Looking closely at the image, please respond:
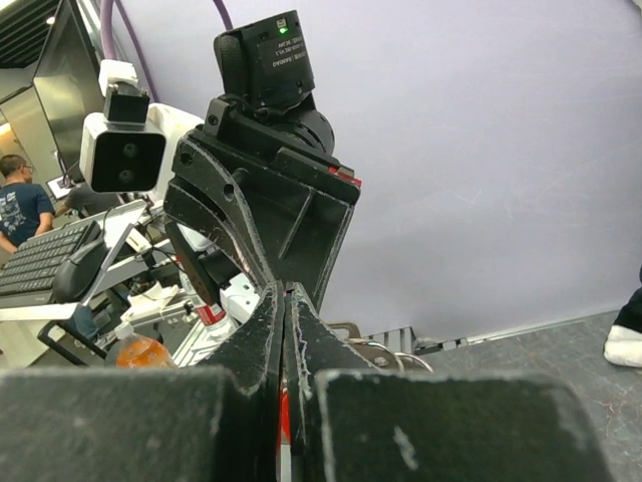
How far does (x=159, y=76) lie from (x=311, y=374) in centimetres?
75.4

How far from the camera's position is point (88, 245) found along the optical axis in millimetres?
582

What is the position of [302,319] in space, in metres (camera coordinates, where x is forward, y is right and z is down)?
(0.106, -0.005, 0.019)

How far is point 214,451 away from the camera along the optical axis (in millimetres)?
33

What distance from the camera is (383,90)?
2.200ft

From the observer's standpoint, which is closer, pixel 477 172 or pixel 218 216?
pixel 218 216

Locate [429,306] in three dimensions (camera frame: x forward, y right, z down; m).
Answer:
(0.788, 0.192, 0.117)

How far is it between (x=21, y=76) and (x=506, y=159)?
5181 mm

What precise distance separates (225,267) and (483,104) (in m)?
0.442

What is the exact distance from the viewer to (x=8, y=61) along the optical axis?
4200 millimetres

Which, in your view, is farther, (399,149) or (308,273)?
(399,149)

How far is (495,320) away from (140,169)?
687 mm

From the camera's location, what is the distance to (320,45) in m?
0.663

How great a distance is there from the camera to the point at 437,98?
26.06 inches

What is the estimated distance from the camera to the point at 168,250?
2.506 ft

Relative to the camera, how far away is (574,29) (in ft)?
1.974

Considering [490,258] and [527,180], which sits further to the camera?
[490,258]

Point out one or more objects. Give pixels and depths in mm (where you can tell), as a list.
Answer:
- person (19, 206)
- keyboard (42, 263): 654 mm
